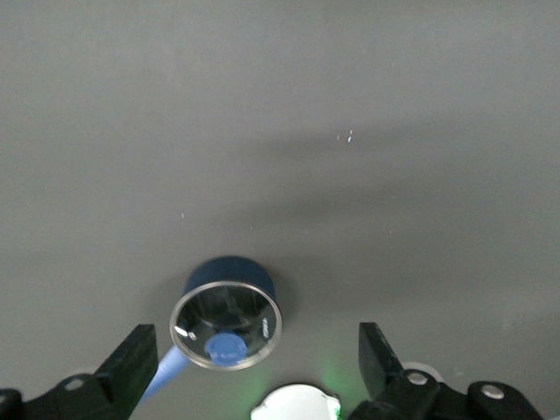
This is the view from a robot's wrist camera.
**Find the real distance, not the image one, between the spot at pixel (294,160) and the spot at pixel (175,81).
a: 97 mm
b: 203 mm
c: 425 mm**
b

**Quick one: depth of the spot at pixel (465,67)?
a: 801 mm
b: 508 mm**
b

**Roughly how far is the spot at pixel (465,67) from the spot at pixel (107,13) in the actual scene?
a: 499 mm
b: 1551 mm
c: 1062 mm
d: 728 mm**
a

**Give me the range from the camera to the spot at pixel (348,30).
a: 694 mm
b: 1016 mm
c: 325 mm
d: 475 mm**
d

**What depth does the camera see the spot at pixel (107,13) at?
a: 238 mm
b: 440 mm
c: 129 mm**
b

